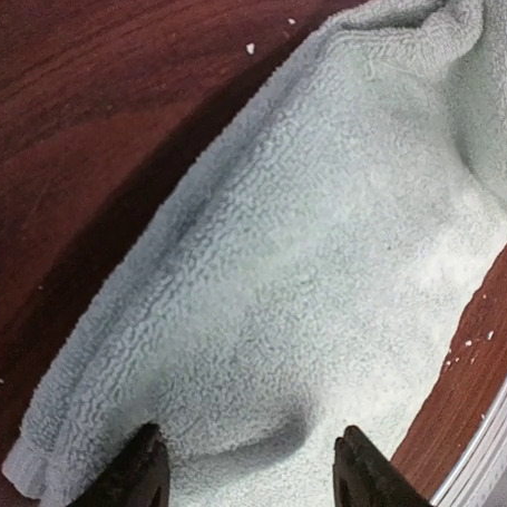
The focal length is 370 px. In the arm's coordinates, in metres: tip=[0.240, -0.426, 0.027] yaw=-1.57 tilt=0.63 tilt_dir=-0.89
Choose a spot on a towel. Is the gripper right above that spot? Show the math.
Towel: pixel (285, 303)
Spot straight below the gripper: (240, 435)
Offset right in the picture ≈ 0.015 m
Offset up in the picture ≈ 0.037 m
Picture right, in the arm's axes = (cos(yaw), sin(yaw)) = (cos(-1.57), sin(-1.57)) = (0.001, -1.000)
Picture up, in the arm's axes = (-sin(yaw), cos(yaw)) = (1.000, 0.001)
Move = offset right * picture right + offset up * picture up = 0.015 * (0.001, -1.000) + 0.037 * (1.000, 0.001) = (0.037, -0.015) m
Goal = tip + move = (0.240, -0.426) + (0.037, -0.015) = (0.277, -0.441) m
Length of the move = sqrt(0.037^2 + (-0.015)^2) = 0.040 m
Lined up (within 0.02 m)? 0.040 >= 0.02, so no
